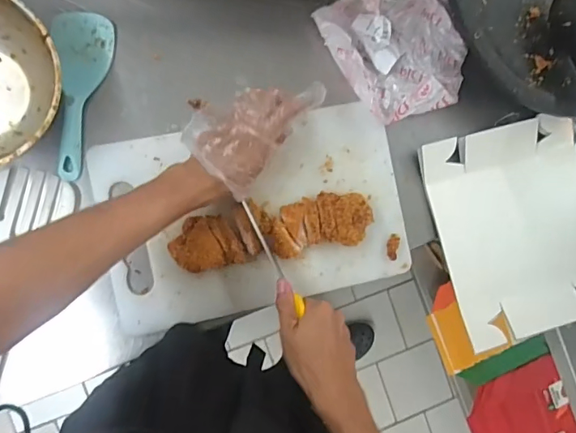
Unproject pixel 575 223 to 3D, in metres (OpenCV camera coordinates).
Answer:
(0.399, 0.010, 0.642)

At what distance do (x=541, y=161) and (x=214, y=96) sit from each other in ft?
1.47

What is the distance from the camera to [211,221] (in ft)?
1.90

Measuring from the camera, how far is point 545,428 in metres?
1.23

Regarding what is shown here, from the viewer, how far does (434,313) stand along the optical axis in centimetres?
124.7

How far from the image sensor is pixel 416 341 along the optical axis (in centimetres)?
148.1

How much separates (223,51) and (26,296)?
0.37 metres

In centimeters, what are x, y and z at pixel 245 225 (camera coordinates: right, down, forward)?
(-5.1, 1.0, 58.0)

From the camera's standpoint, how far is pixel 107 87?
58.1 cm

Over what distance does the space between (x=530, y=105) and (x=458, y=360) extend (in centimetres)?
83.1

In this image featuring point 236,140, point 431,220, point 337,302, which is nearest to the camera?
point 236,140

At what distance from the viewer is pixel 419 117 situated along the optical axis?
0.62 metres

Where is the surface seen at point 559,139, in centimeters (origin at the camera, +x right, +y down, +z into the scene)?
(37.4, -10.7, 63.7)

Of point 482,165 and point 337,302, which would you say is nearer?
point 482,165

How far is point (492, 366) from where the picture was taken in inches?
47.67

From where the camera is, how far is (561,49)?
22.66 inches

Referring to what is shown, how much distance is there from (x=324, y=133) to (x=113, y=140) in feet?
0.84

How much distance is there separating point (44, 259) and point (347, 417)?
305 mm

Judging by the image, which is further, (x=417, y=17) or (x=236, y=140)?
(x=417, y=17)

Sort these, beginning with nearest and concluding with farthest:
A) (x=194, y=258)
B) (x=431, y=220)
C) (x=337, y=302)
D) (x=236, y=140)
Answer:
1. (x=236, y=140)
2. (x=194, y=258)
3. (x=431, y=220)
4. (x=337, y=302)

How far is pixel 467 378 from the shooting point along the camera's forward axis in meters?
1.23

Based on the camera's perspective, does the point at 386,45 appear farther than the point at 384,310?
No

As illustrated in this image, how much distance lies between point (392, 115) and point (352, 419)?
363mm
